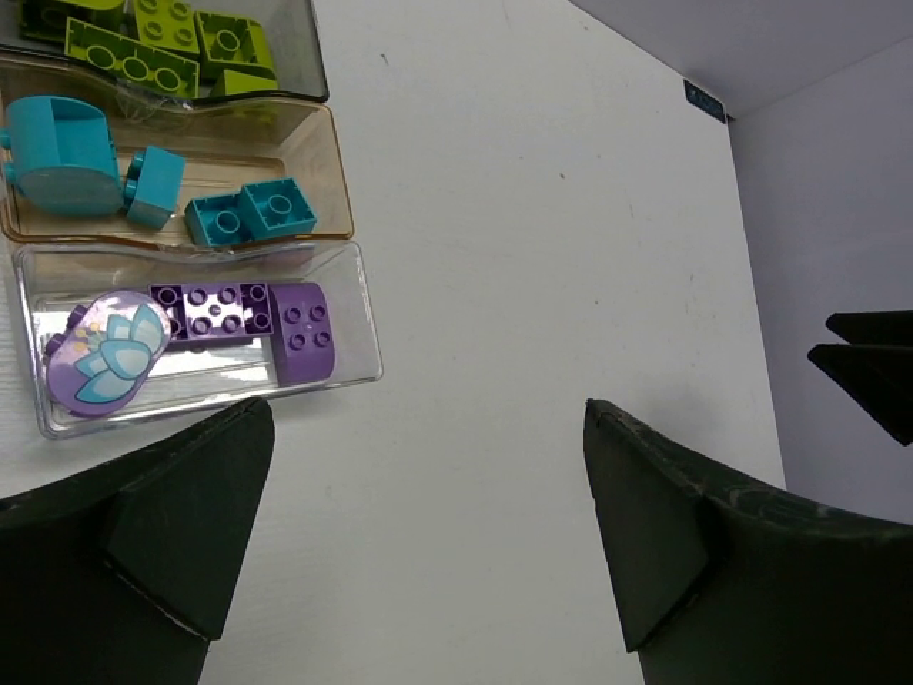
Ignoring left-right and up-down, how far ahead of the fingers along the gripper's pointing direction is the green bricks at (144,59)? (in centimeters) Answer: 23.4cm
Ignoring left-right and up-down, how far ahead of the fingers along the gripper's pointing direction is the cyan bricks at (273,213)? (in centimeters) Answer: 17.3cm
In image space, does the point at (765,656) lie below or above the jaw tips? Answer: Below
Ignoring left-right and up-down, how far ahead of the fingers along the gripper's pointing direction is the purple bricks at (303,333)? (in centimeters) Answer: 13.6cm
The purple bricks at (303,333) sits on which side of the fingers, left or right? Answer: Left
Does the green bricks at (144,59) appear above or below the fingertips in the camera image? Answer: Above
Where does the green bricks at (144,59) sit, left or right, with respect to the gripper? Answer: Left
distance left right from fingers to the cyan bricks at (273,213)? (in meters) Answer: Left 0.092m
